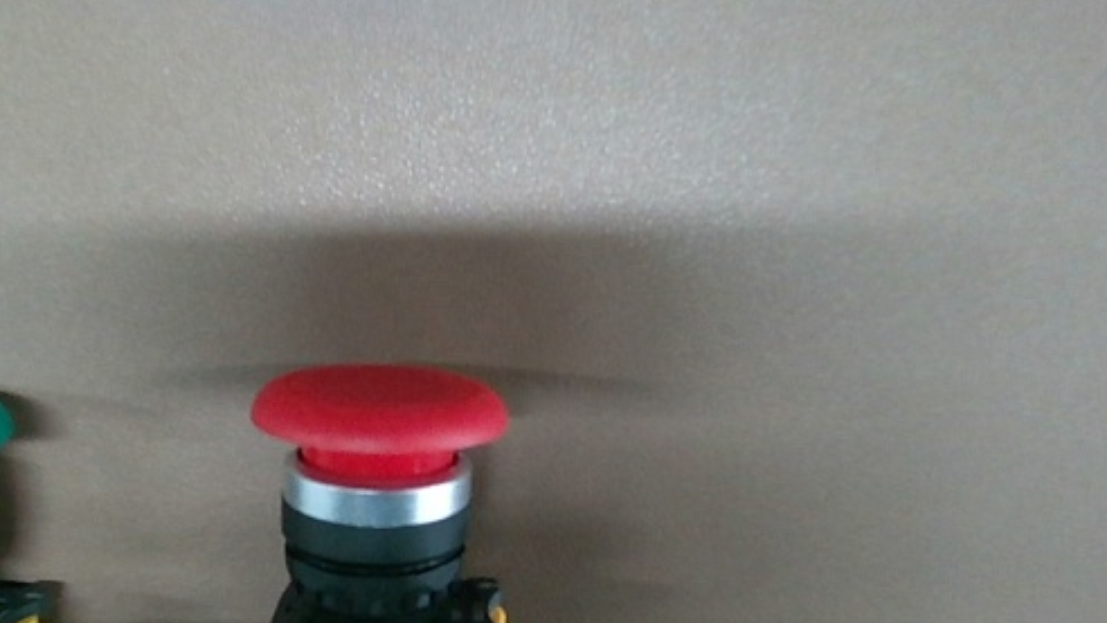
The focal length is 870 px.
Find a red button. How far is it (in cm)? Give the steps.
Position in the image: (363, 423)
Endpoints: (257, 425), (505, 425)
Apparent span = 505 - 257 = 248 px
Physical span ≈ 3.8 cm
Depth = focal length × physical span / apparent span = 870 × 3.8 / 248 = 13.3 cm
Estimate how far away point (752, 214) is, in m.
0.145
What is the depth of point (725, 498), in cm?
15.4
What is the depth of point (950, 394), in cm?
14.8
